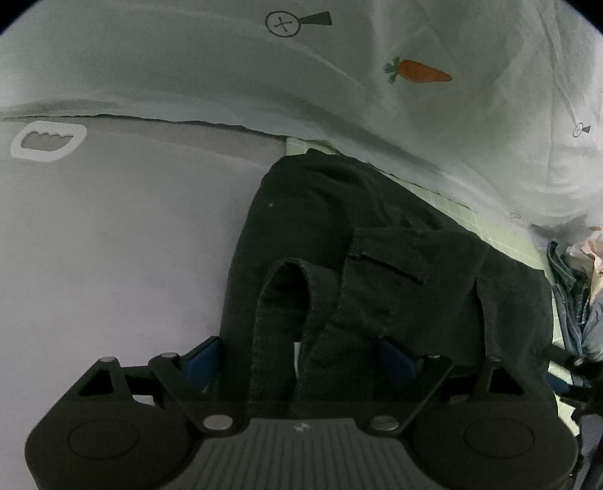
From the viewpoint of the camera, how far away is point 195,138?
236mm

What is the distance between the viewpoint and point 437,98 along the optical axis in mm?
252

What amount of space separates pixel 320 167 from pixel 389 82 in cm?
16.3

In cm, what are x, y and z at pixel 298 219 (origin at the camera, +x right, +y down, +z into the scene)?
(-0.3, -3.0, 16.9)

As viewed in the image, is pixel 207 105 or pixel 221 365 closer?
pixel 221 365

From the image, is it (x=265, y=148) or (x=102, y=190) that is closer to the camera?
(x=102, y=190)

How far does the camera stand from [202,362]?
0.352 ft

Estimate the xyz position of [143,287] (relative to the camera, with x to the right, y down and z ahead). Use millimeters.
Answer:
(-104, 12, 163)

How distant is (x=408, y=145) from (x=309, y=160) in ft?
0.712

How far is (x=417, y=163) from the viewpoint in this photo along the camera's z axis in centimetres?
36.0

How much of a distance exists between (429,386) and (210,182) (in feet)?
0.709

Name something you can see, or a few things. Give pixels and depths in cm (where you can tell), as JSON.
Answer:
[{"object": "dark charcoal folded garment", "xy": [377, 264]}, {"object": "white carrot-printed sheet", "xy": [339, 75], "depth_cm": 23.8}]

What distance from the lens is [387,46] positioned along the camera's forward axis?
0.642 ft

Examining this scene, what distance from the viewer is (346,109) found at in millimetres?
280

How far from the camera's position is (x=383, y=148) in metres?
0.335

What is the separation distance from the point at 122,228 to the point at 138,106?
15.5 centimetres

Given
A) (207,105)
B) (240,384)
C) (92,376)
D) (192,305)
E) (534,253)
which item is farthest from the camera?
(534,253)

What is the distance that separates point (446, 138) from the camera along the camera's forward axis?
1.034 feet
